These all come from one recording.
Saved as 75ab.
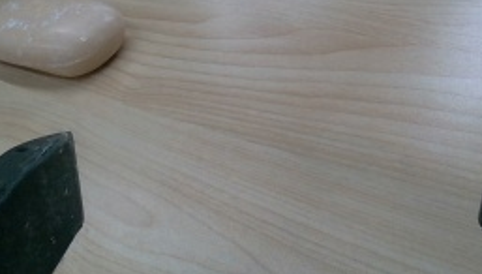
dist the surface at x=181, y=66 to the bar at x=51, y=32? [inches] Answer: 2.6 in.
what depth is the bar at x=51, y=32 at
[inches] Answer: 8.1 in.
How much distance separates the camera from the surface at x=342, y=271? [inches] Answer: 5.0 in.
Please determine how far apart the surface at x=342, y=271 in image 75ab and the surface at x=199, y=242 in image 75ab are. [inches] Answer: 1.9 in.
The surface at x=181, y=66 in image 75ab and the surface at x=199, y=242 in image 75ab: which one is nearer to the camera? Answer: The surface at x=199, y=242 in image 75ab.
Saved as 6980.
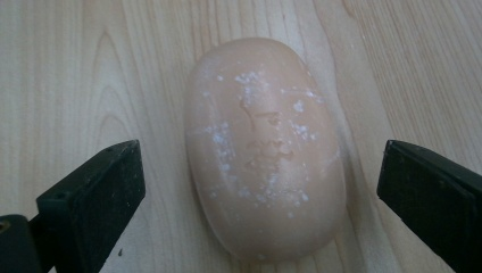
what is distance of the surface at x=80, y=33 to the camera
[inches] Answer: 5.2 in.
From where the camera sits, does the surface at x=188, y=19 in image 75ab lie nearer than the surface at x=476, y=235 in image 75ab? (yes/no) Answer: No.
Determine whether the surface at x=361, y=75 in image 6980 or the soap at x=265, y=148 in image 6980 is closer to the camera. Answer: The soap at x=265, y=148 in image 6980.
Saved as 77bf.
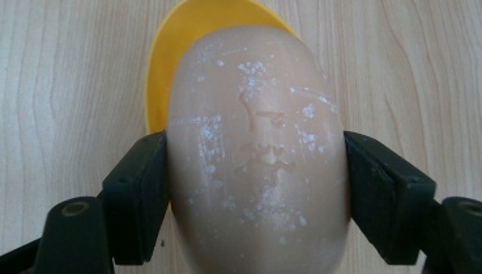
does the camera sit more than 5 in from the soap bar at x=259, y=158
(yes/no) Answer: No.
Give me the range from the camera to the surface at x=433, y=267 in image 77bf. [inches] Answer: 2.5 in.
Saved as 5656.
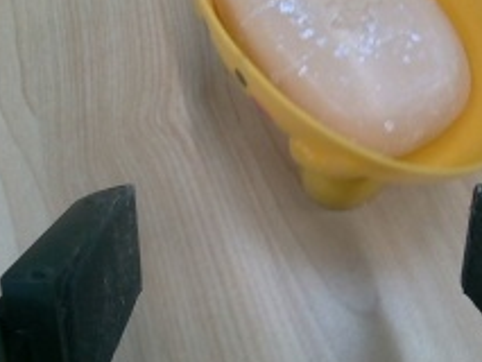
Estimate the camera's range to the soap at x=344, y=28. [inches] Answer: 5.3 in.
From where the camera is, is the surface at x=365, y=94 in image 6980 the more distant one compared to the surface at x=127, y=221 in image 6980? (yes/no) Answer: Yes.
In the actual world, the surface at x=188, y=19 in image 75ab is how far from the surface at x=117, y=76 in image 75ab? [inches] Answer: 2.3 in.
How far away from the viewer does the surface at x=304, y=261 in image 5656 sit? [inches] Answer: 6.2 in.
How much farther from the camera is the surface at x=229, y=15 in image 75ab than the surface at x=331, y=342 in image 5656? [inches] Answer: 3.7 in.
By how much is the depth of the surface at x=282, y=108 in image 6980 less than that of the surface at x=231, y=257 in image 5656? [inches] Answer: 2.8 in.
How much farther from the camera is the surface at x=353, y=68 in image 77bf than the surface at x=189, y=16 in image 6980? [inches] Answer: 2.0 in.
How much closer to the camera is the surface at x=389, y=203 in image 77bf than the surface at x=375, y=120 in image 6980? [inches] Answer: 1.8 in.
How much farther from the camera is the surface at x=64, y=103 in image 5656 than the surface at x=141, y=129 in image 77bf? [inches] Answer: 1.1 in.
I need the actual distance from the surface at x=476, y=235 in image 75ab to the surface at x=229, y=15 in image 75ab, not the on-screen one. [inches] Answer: 6.8 in.
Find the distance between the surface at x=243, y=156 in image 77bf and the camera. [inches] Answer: 2.7 in.
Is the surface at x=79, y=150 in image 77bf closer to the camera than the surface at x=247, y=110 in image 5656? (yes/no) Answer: Yes.
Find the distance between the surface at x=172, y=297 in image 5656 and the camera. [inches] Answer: 6.2 in.
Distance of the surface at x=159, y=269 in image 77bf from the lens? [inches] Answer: 5.9 in.
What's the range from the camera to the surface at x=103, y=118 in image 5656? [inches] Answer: 7.3 in.
